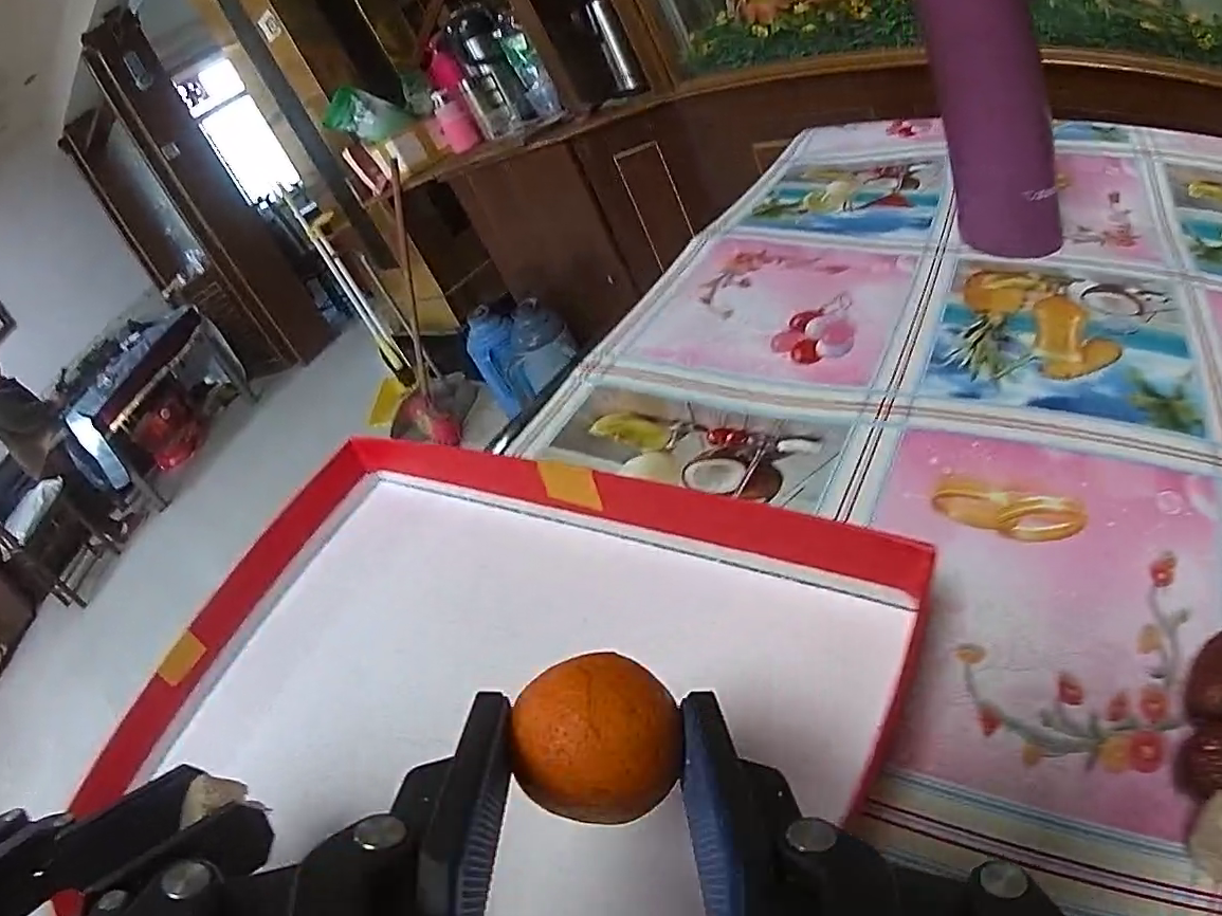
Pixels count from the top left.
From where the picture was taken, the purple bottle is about 19.7 cm away.
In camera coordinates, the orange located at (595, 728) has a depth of 10.6 cm.
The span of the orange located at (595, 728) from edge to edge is 2.9 cm.
